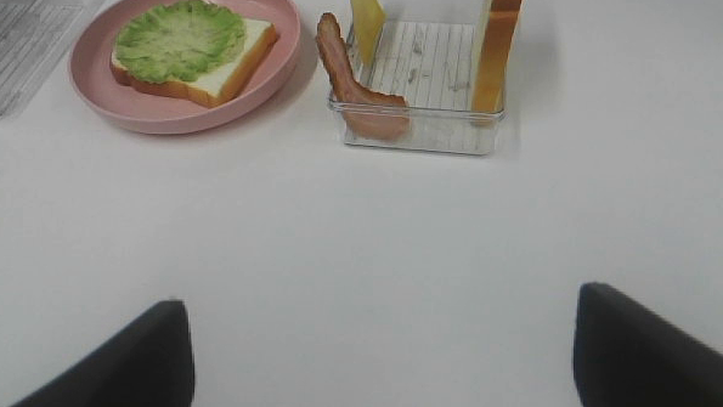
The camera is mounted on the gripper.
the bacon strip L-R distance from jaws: Right by 0.017 metres
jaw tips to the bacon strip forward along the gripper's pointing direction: 0.347 metres
